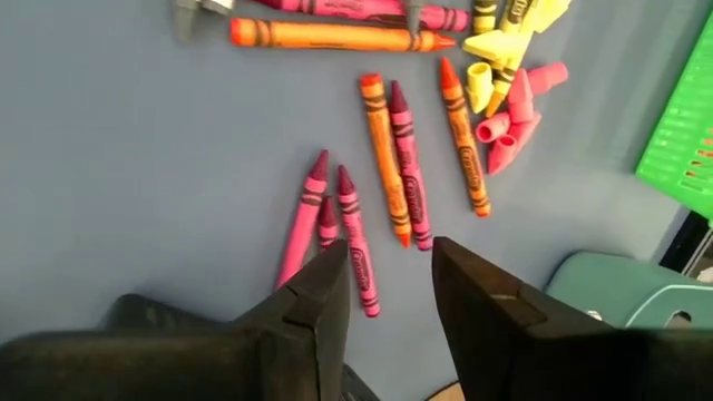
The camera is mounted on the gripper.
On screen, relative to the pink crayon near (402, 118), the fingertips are lower.
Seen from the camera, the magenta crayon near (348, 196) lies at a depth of 16.2 cm.
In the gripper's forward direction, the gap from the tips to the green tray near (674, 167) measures 13.4 cm.
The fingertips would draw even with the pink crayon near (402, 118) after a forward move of 6.4 cm.
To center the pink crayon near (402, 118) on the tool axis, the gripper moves 1.0 cm right and 3.3 cm up.
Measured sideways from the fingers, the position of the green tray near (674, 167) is 20.1 cm right.
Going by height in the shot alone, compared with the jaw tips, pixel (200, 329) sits lower.
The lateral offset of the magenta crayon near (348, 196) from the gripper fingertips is 1.3 cm left.
